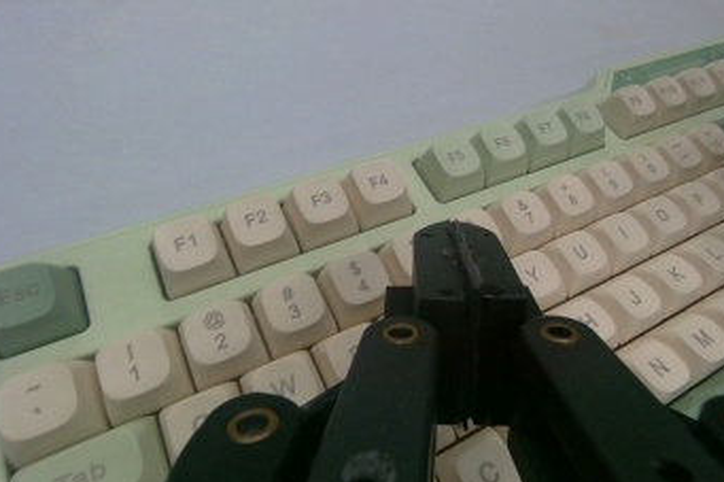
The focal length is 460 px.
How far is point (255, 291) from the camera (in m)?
0.124
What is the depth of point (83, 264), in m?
0.122
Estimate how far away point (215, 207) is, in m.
0.129
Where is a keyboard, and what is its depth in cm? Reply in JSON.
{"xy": [213, 304], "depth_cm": 11.3}
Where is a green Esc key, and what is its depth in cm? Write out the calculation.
Pixel: (30, 294)
Opposite edges: (21, 267), (45, 342)
Span in pixels = √((45 - 21)² + (342 - 267)²) = 79 px
Actual span ≈ 1.9 cm
Distance = focal length · actual span / span in pixels = 460 · 1.9 / 79 = 11.1 cm
